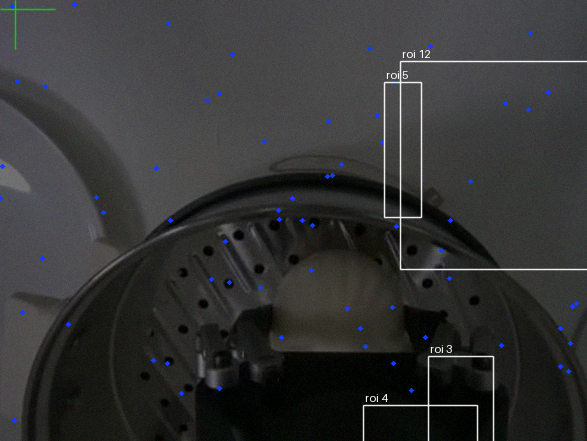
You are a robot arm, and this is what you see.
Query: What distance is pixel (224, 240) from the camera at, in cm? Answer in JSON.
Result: {"result_cm": 24.9}
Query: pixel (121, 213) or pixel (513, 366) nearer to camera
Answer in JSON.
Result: {"result": "pixel (513, 366)"}
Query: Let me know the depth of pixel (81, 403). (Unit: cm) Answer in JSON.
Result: {"result_cm": 25.5}
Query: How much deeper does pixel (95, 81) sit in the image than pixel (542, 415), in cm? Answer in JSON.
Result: {"result_cm": 13.5}
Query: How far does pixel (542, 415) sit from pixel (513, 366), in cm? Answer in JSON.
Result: {"result_cm": 3.6}
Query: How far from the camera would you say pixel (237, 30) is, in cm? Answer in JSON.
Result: {"result_cm": 35.2}
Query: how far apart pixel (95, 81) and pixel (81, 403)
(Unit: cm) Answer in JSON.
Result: {"result_cm": 26.9}
